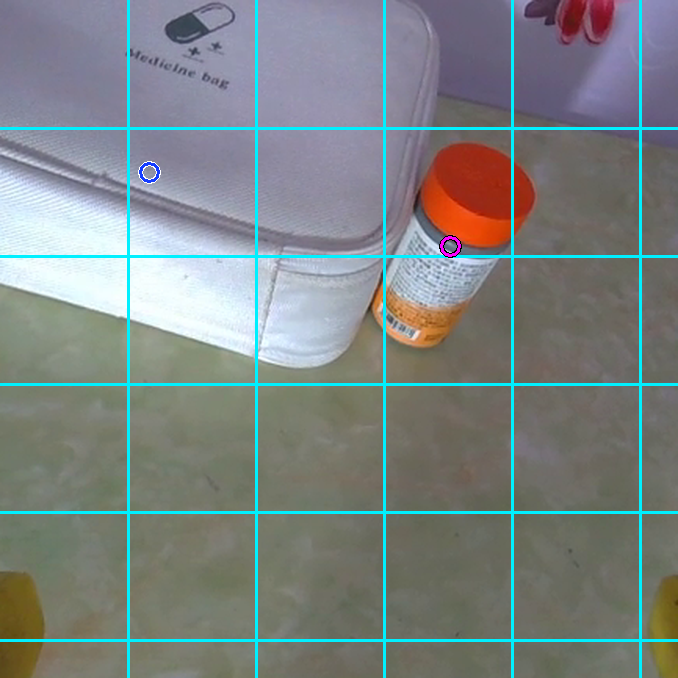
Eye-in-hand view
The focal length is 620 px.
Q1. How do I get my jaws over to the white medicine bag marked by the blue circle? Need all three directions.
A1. I'd say 86 millimetres to the left, 19 millimetres up and 205 millimetres forward.

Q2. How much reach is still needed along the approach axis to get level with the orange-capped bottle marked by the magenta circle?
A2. Around 216 millimetres forward.

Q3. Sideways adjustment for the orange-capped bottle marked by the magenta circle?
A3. I'd say 48 millimetres to the right.

